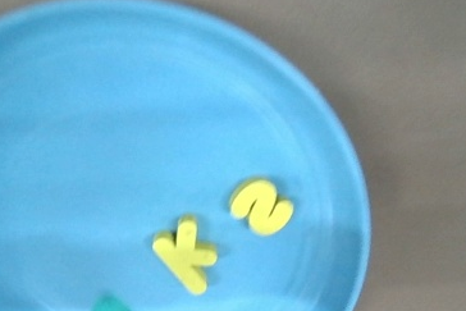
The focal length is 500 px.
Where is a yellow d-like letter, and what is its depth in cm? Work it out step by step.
Position in the image: (256, 201)
Edges: (239, 185), (281, 228)
Size in pixels = sqrt((281 - 239)^2 + (228 - 185)^2) = 60 px
Actual size ≈ 2.6 cm
Depth = focal length * actual size / size in pixels = 500 * 2.6 / 60 = 21.7 cm
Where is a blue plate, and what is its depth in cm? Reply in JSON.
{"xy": [82, 122], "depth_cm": 19.6}
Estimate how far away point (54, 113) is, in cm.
19.4
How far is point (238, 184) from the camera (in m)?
0.206
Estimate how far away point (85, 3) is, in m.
0.163
